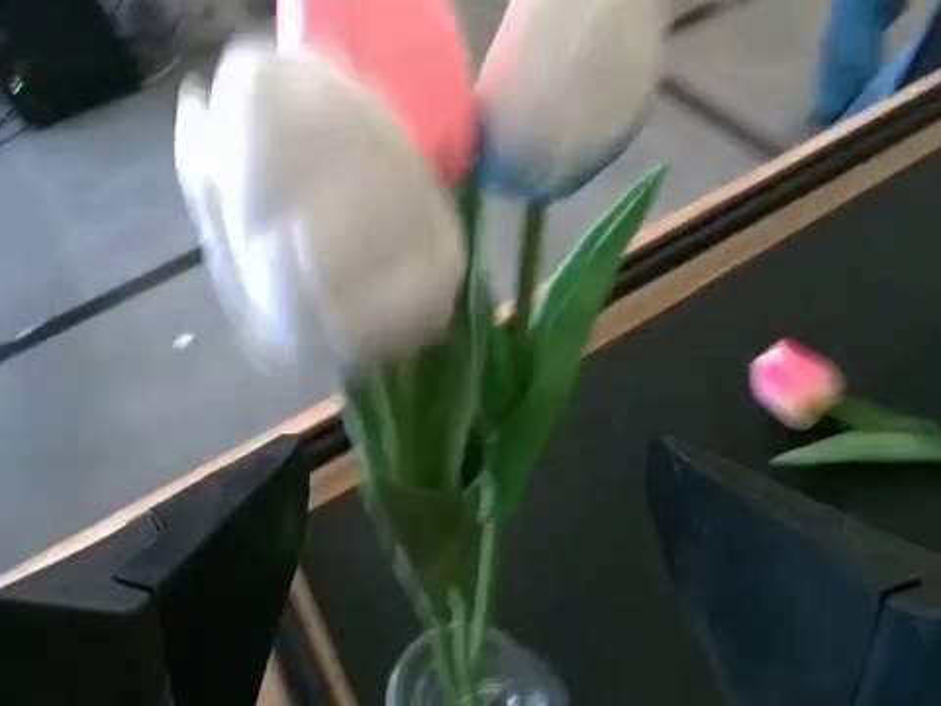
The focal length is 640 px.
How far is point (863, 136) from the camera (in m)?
0.502
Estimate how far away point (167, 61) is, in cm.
278.5
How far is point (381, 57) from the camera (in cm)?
10.9
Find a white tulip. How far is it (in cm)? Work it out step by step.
Position in the image: (573, 61)
Edges: (479, 99), (647, 99)
Size in pixels = 647 − 479 = 168 px
Actual size ≈ 3.1 cm
Distance = focal length × actual size / size in pixels = 640 × 3.1 / 168 = 11.8 cm
